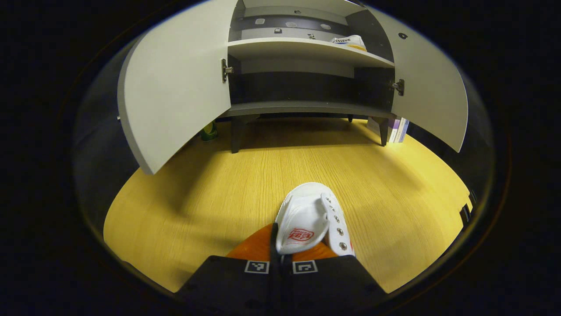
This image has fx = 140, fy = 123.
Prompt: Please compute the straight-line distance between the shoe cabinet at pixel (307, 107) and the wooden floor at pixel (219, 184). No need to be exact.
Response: 273 millimetres

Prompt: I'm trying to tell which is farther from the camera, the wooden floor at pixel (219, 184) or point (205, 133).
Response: Point (205, 133)

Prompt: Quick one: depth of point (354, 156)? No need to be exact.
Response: 347 millimetres

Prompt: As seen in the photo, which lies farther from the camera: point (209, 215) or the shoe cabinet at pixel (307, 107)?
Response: The shoe cabinet at pixel (307, 107)

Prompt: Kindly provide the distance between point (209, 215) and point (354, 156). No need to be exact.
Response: 378 millimetres

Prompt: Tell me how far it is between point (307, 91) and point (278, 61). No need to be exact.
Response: 178 millimetres

